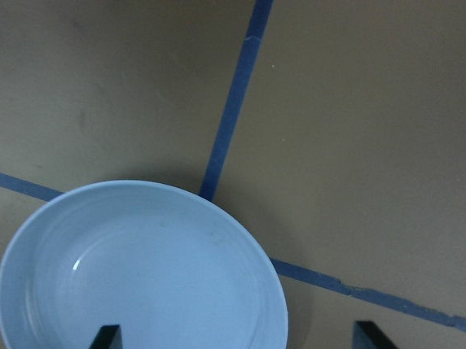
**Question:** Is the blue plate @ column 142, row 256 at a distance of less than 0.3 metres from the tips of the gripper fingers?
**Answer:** yep

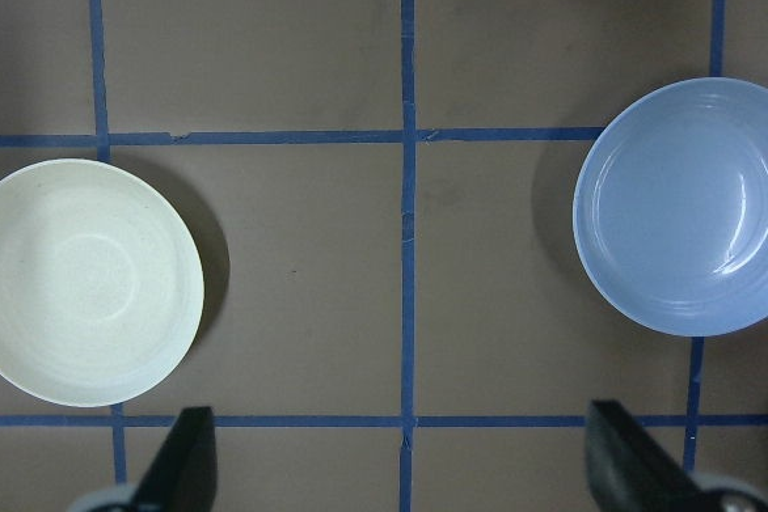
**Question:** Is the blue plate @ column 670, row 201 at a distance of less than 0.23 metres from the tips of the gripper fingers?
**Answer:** nope

